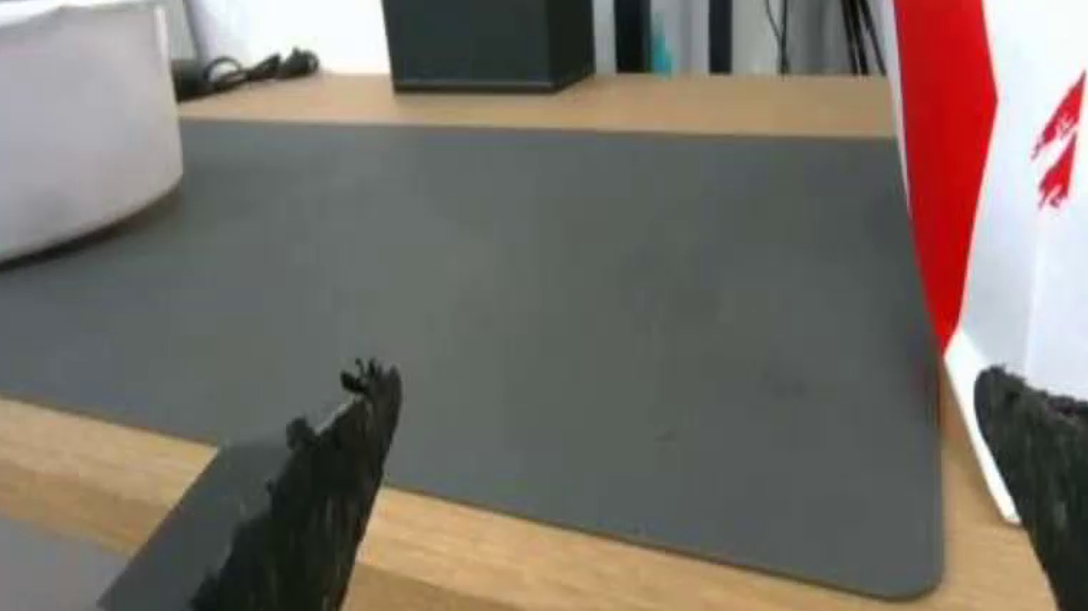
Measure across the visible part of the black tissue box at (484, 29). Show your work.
Actual span ≈ 22.7 cm
Edges: (387, 35), (591, 23)
Span in pixels = √((591 − 387)² + (35 − 23)²) = 204 px
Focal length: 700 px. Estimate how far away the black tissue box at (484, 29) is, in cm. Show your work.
Depth = focal length × actual span / span in pixels = 700 × 22.7 / 204 = 77.9 cm
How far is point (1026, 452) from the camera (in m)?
0.11
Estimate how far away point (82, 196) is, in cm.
40.9
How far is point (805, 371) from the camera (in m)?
0.26
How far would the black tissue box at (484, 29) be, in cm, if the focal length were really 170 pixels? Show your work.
Depth = focal length × actual span / span in pixels = 170 × 22.7 / 204 = 18.9 cm
